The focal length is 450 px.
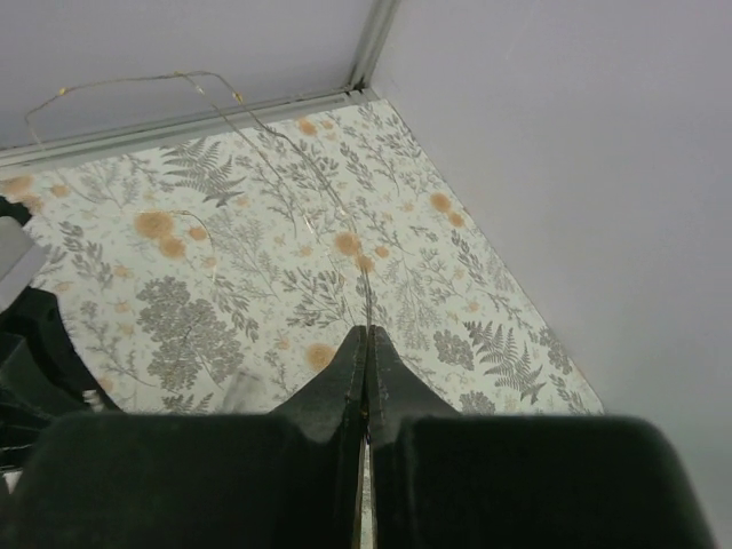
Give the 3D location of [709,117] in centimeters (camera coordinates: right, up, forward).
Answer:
(35.2, 16.8, 45.9)

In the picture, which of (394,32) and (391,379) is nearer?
(391,379)

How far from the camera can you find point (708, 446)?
1.951 ft

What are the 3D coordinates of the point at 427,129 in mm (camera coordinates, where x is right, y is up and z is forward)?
(101, 266, 794)

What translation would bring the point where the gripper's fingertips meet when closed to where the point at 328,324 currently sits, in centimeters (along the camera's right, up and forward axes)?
(-5.5, -4.1, 45.7)

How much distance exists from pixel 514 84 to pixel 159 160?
510 mm

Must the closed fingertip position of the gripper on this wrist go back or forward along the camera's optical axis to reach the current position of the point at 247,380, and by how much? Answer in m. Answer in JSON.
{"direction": "forward", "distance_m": 0.389}

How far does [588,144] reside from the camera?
571 mm

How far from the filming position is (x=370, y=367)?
0.105 m

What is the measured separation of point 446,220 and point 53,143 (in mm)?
592

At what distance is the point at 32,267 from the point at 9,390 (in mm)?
63

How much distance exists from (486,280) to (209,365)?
443mm

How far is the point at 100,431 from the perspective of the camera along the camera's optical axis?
0.033m

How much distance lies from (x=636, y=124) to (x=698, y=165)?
0.081 metres

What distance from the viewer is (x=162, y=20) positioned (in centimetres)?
56.9

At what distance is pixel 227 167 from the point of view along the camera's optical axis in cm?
66.1

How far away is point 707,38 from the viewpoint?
1.436 ft

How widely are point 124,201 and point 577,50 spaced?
60.3 cm

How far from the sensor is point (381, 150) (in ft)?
2.574

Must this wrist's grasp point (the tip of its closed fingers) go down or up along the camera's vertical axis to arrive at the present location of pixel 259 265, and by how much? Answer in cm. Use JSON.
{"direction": "up", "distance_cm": 3.8}

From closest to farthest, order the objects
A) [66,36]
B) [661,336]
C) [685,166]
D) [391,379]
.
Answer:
[391,379] → [685,166] → [66,36] → [661,336]

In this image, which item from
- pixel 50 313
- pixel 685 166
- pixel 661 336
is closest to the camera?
pixel 50 313

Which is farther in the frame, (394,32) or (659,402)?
(394,32)

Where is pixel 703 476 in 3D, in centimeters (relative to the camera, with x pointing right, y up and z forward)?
(46.3, -27.4, 61.5)

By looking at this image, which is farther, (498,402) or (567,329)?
(567,329)

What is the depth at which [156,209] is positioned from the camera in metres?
0.594

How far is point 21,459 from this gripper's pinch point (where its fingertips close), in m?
0.230
